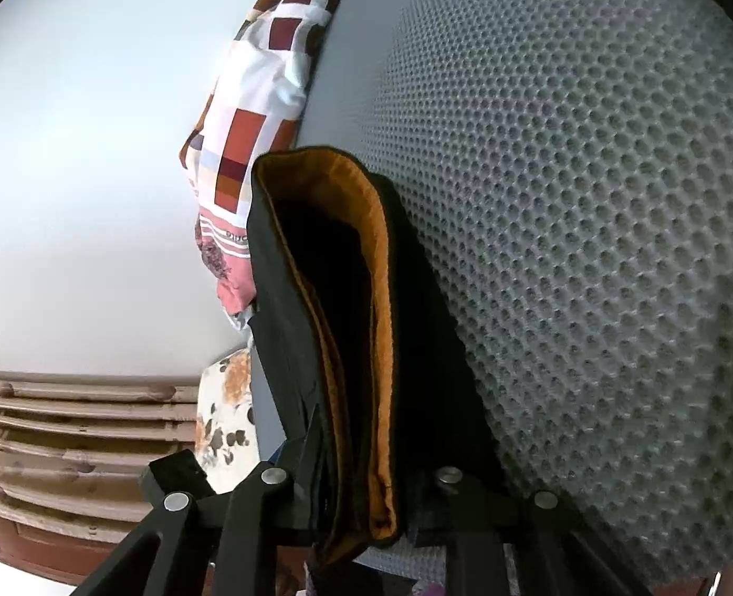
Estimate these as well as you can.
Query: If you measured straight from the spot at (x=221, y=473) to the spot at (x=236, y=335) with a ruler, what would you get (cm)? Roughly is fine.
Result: 45
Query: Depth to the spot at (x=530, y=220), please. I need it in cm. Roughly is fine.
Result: 9
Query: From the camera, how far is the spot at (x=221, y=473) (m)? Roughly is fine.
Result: 0.78
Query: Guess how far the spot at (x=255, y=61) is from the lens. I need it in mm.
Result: 335
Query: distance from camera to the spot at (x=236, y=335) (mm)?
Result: 1016
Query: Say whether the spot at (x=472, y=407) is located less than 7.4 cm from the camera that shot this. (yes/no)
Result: no
